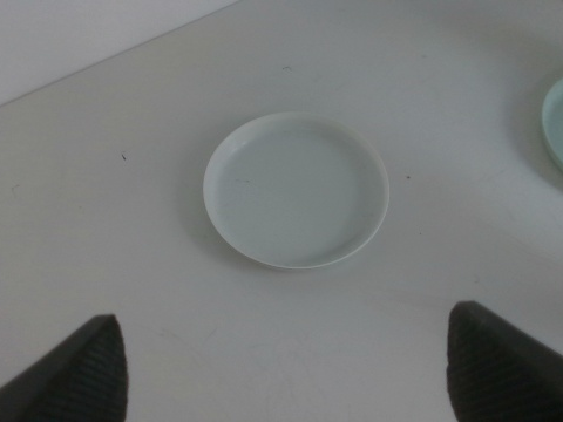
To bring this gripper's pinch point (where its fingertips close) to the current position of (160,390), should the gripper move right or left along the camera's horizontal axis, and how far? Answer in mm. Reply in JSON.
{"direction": "left", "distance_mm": 106}

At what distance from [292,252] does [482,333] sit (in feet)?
1.36

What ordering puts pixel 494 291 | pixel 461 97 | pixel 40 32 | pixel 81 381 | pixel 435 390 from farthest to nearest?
pixel 461 97
pixel 40 32
pixel 494 291
pixel 435 390
pixel 81 381

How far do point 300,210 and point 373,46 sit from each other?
0.893 ft

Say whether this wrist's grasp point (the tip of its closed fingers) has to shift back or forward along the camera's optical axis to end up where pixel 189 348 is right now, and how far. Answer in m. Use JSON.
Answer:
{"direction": "forward", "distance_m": 0.351}

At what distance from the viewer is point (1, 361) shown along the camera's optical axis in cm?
46.4

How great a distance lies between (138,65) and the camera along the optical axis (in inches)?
26.05

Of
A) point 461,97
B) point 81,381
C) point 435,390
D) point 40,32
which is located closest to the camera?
point 81,381

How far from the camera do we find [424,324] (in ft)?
1.58

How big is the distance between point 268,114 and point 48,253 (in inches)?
11.07

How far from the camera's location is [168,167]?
578 millimetres

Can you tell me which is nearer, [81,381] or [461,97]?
[81,381]

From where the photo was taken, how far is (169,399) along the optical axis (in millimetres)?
446

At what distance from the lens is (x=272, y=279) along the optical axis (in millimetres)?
505

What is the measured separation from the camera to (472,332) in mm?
104

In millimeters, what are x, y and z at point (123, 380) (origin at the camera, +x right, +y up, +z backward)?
(-34, -37, -115)

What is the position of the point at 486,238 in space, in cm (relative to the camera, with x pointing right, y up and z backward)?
(20.3, -2.7, -52.8)

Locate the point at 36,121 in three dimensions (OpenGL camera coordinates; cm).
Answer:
(-28.0, 10.3, -61.1)

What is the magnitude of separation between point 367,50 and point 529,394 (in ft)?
2.10

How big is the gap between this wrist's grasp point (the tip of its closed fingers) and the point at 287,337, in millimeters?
366

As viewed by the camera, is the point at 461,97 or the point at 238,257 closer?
the point at 238,257

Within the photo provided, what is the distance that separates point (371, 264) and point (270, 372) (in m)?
0.14

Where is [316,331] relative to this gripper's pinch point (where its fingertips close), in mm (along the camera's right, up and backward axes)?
(28, -79, -359)

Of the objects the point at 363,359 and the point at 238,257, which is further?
the point at 238,257

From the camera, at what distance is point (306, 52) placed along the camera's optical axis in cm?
67.7

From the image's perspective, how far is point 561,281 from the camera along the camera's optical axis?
50.2 cm

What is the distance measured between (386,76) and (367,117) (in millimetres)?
72
